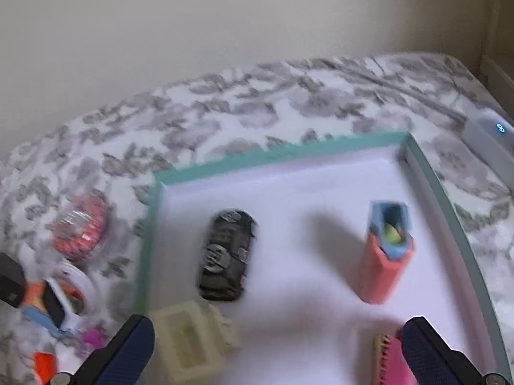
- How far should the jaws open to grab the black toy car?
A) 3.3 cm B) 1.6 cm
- A) 3.3 cm
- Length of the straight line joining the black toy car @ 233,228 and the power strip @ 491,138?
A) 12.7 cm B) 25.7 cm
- B) 25.7 cm
